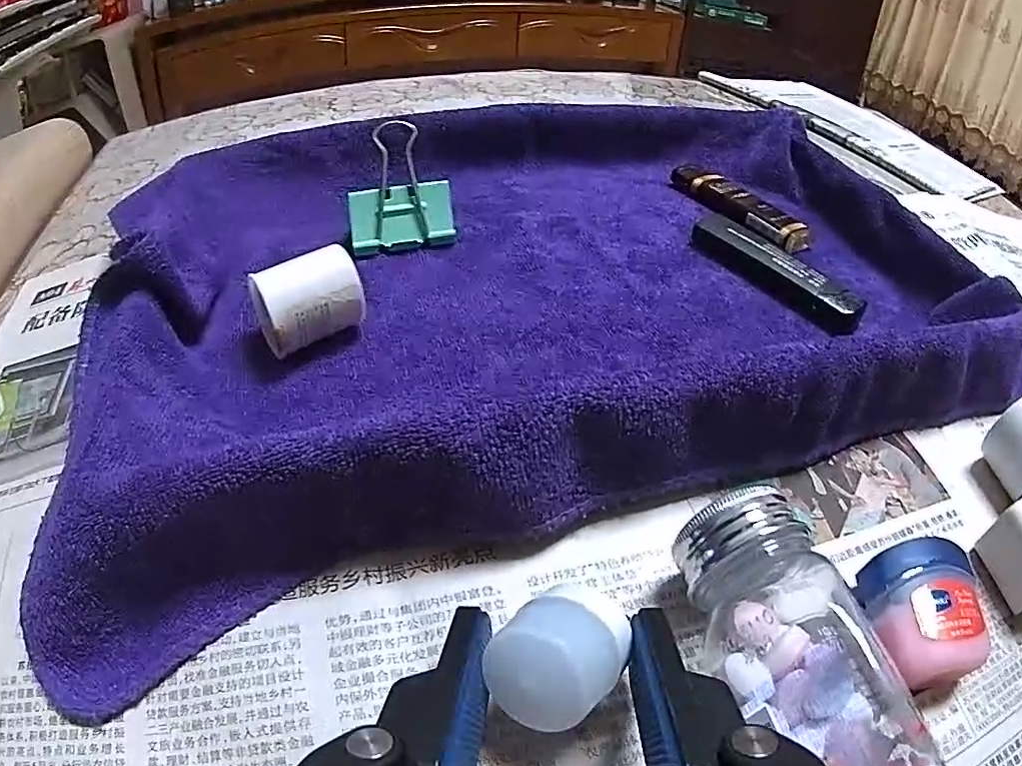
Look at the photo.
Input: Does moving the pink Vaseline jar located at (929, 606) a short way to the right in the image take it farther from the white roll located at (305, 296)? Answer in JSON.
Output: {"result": "yes"}
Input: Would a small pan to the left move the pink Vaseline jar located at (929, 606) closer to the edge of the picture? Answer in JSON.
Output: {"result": "yes"}
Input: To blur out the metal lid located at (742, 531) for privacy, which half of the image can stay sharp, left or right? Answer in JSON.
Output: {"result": "left"}
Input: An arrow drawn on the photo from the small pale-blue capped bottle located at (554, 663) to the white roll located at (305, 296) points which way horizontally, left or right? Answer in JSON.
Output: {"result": "left"}
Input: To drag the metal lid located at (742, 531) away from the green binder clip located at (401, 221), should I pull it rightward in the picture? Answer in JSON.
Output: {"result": "yes"}
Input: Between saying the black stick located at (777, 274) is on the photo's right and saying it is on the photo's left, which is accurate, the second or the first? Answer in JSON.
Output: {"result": "the first"}
